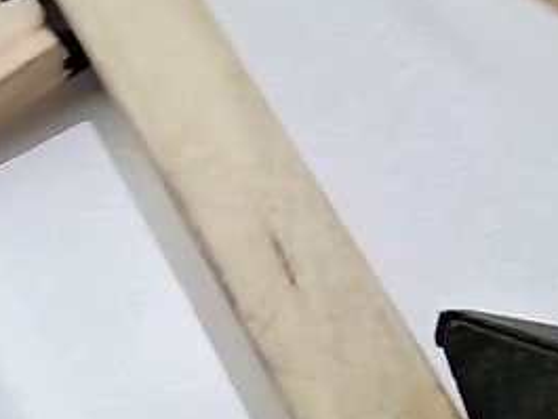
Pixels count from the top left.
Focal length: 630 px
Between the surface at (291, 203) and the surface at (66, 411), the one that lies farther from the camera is the surface at (66, 411).
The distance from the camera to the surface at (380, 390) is 8.8 cm.
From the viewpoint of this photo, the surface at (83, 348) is 12.3 cm away.
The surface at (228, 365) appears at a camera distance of 12.2 cm.
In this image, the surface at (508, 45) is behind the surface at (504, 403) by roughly 6.6 cm.
